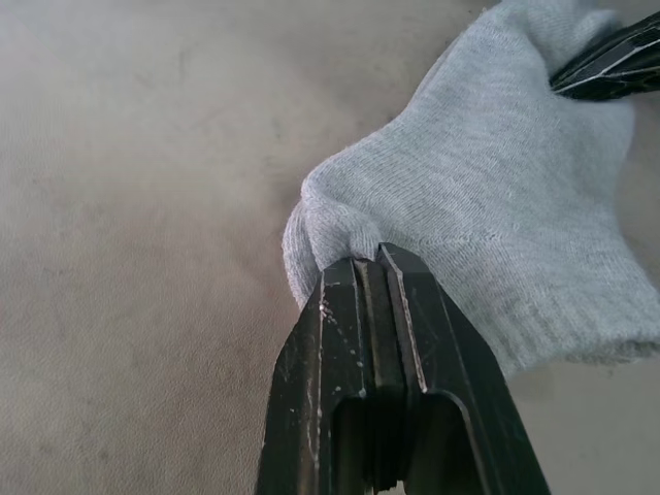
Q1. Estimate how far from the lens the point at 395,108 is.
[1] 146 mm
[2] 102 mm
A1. [1] 146 mm

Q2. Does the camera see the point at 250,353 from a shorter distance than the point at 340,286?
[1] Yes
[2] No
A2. [2] No

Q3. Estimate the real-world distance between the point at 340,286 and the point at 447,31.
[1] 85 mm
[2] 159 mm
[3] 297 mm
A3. [2] 159 mm

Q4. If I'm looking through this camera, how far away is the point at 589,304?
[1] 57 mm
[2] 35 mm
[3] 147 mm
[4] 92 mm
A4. [4] 92 mm

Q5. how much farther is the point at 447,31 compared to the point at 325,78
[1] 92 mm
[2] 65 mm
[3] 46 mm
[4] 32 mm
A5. [4] 32 mm

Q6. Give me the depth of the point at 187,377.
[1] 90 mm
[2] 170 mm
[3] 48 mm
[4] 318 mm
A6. [1] 90 mm

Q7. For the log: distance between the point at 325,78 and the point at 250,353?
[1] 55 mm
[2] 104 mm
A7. [2] 104 mm

